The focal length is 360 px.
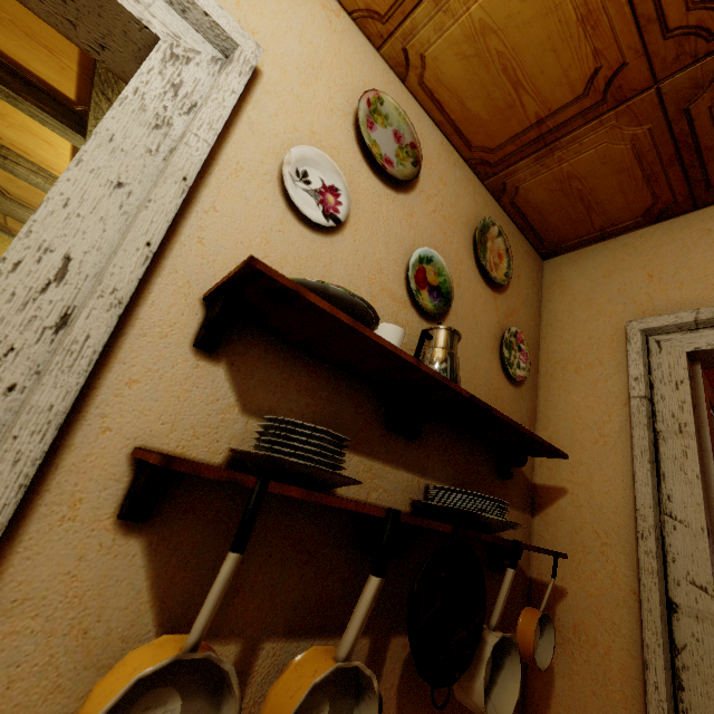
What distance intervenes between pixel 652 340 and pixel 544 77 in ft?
4.29

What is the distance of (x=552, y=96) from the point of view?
1.54 m

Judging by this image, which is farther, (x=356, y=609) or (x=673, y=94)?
(x=673, y=94)

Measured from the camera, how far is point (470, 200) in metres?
1.89

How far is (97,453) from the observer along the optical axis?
0.73 metres

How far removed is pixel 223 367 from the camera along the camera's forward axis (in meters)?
0.92

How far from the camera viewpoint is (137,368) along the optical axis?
0.80m

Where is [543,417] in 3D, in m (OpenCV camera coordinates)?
(1.05, 0.34, 2.00)

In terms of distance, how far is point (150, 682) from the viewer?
23.7 inches

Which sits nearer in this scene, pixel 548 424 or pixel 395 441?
pixel 395 441

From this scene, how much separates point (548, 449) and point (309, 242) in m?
1.25

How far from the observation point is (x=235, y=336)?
3.13ft

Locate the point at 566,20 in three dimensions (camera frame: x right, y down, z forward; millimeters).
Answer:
(771, -1239, 1315)

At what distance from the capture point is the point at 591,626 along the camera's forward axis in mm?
1503

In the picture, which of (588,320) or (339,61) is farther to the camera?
(588,320)

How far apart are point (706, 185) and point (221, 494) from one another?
8.21 feet

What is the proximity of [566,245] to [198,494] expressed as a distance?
2.46m

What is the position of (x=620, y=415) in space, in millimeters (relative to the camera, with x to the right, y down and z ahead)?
(1284, 285, 1737)

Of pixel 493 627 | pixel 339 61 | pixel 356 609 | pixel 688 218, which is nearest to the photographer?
pixel 356 609

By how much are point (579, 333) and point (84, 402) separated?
7.46ft

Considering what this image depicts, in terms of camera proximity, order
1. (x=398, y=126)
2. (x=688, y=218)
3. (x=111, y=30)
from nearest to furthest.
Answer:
(x=111, y=30), (x=398, y=126), (x=688, y=218)

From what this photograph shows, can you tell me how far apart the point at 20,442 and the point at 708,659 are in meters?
2.12

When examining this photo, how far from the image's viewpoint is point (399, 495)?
4.13ft
